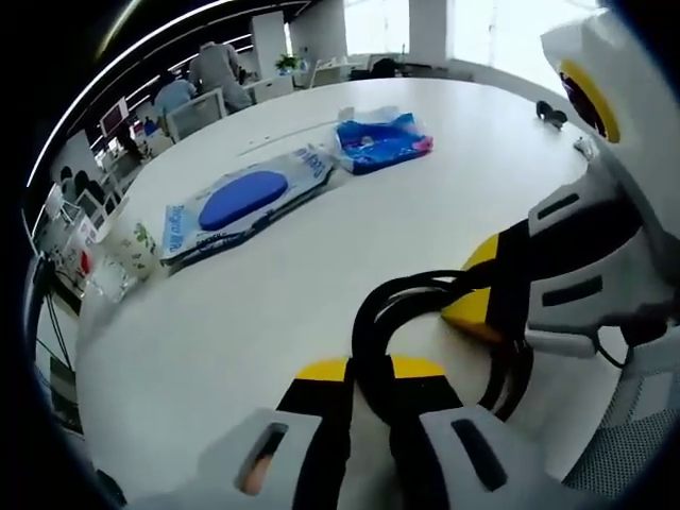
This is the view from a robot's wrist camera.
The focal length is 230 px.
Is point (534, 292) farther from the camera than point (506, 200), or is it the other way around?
Point (506, 200).

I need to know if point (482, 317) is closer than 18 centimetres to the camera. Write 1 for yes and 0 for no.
1

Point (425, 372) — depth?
8.3 centimetres.

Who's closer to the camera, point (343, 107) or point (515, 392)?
Point (515, 392).

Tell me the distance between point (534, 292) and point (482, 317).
2.8 centimetres.

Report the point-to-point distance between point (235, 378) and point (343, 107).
56.1 centimetres.

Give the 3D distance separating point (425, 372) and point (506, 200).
22.1 centimetres.

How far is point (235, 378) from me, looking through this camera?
11.8 centimetres.

